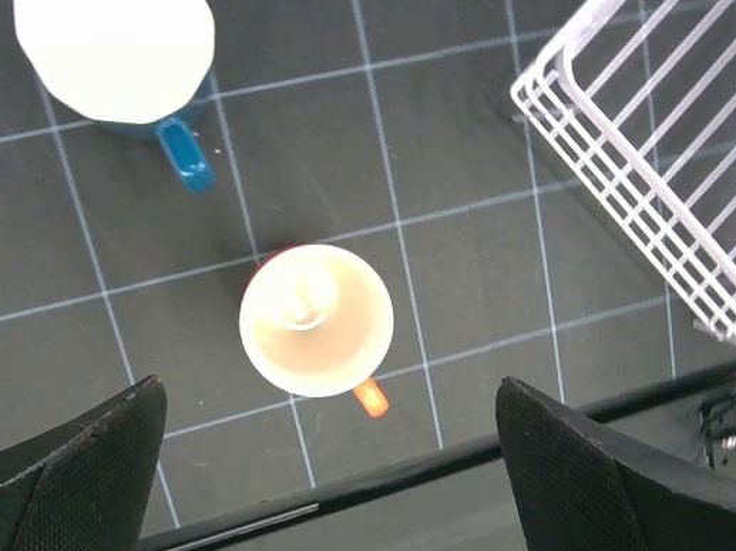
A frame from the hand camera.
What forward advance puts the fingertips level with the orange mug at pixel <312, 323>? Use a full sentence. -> The along-axis distance from the fingertips to the orange mug at pixel <312, 323> works out to 0.166 metres.
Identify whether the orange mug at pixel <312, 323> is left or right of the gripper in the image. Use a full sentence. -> Compared with the jaws, the orange mug at pixel <312, 323> is off to the left.
